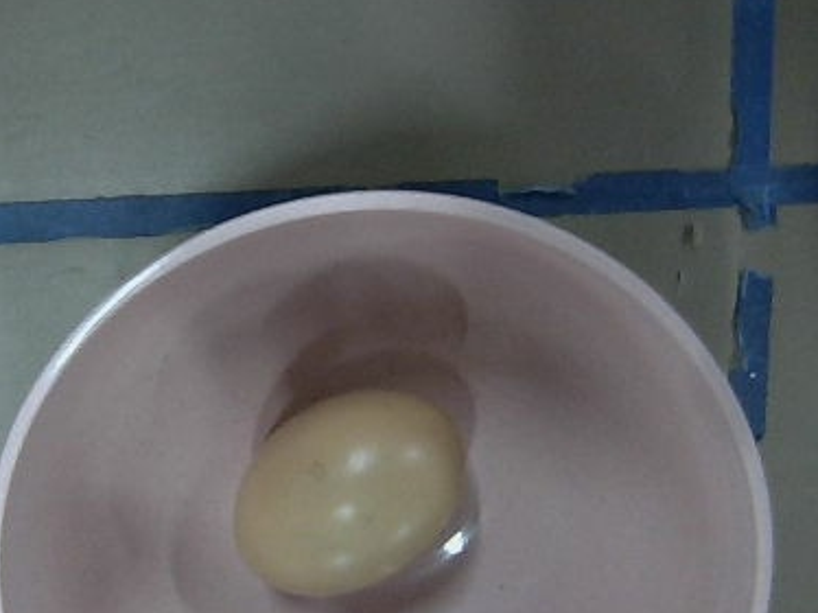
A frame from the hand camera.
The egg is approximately 2.2 inches in width.
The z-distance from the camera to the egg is 8.7 inches.
